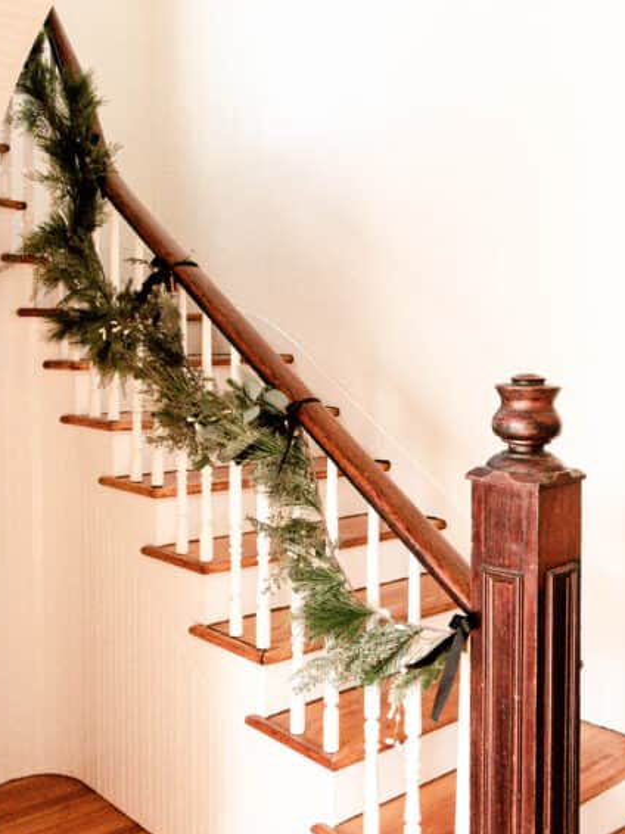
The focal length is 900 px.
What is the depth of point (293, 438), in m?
2.041
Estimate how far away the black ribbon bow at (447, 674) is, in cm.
160.1
